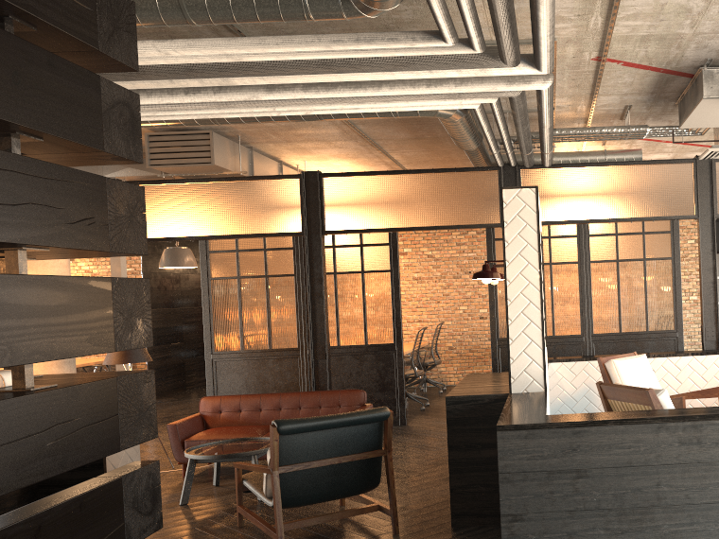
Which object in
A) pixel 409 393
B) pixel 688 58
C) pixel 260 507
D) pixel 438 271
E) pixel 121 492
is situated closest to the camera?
pixel 121 492

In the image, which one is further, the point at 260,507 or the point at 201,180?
the point at 201,180

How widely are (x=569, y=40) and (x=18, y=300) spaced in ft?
11.9

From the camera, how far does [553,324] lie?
343 inches

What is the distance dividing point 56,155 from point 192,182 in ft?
16.8

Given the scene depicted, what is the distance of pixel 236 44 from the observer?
4.27 metres

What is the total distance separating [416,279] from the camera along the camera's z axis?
12.9 m

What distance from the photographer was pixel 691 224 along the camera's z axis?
1185 centimetres

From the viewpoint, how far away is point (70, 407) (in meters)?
3.10

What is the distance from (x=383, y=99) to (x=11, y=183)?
268cm

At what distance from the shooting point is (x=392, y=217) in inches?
320

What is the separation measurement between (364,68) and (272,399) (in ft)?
12.9

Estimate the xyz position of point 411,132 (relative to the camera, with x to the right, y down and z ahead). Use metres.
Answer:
(0.52, -1.37, 8.11)

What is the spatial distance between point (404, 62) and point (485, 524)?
2799 mm

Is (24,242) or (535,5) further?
(535,5)

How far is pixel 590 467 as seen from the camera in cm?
358

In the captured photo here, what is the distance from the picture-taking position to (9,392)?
3.00 metres

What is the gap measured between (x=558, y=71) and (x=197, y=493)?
4.29m

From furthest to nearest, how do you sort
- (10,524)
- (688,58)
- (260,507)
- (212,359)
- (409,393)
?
(409,393) → (212,359) → (260,507) → (688,58) → (10,524)

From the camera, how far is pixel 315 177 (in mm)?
8307

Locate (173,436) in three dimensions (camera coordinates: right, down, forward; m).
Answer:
(-1.50, 1.43, 7.29)

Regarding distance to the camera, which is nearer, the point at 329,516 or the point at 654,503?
the point at 654,503

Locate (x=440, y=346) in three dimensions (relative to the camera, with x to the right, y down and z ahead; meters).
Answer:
(1.29, 1.23, 12.76)
